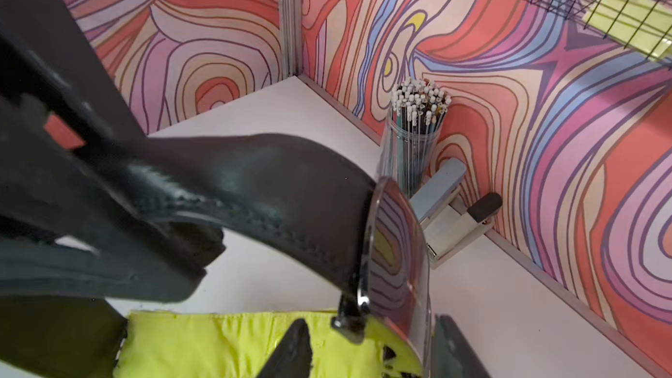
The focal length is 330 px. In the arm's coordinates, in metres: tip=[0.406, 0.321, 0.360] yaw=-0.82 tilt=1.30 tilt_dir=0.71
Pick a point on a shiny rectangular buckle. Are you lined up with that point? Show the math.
Shiny rectangular buckle: at (399, 256)
Spot straight below the gripper: (378, 334)
Gap right in the image ≈ 0.005 m
Gap up in the image ≈ 0.017 m
Image right, in the arm's axes = (cos(yaw), sin(yaw)) = (cos(-0.82), sin(-0.82)) = (0.682, -0.731)
Image up, in the arm's axes = (-sin(yaw), cos(yaw)) = (0.731, 0.682)
Move = gap right × image right + gap up × image up = 0.005 × (0.682, -0.731) + 0.017 × (0.731, 0.682) = (0.016, 0.008) m
Target = tip + move = (0.406, 0.321) + (0.016, 0.008) = (0.422, 0.329) m
Length of the move = √(0.016² + 0.008²) = 0.018 m
Lined up (within 0.02 m)? 0.018 < 0.02, so yes
